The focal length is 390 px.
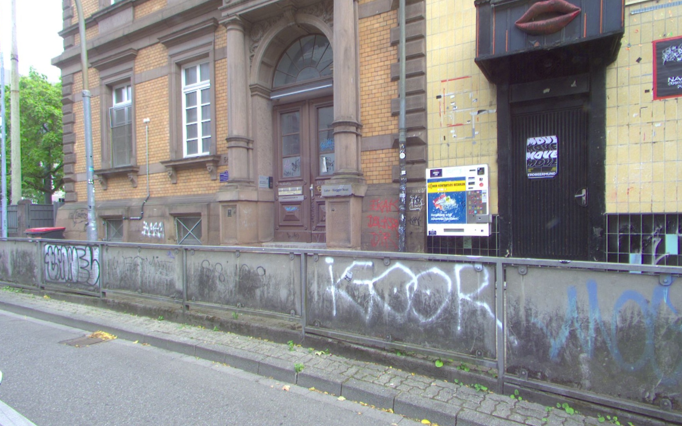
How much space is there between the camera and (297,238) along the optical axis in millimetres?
8478

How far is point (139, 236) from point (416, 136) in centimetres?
761

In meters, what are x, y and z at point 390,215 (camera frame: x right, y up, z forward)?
(0.85, -0.04, 6.66)

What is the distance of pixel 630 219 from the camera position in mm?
5121

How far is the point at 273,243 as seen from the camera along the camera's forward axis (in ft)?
27.7

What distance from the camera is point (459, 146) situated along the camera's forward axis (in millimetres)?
6316

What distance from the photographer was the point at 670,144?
4.99 m

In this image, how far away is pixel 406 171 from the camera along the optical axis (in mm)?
6480

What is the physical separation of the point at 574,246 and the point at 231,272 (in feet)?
16.1

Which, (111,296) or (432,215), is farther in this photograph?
(111,296)

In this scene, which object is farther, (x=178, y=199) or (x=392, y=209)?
(x=178, y=199)

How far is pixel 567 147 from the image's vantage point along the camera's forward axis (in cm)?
570

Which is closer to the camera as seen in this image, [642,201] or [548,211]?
[642,201]

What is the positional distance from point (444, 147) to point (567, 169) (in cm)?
185

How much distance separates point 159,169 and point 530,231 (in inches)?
343

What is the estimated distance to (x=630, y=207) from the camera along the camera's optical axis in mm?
5226

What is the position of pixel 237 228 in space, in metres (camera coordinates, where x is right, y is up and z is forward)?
(-2.14, -0.30, 7.99)

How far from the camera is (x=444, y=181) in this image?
590cm

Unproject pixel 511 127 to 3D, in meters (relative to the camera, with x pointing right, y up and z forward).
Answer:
(2.67, 1.27, 6.02)

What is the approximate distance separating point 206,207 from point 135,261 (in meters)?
2.98

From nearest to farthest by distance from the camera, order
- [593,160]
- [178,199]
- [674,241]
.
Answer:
[674,241], [593,160], [178,199]

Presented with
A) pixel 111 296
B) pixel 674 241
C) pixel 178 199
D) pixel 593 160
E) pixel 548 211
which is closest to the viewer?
pixel 674 241

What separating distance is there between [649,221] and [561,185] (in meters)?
1.17
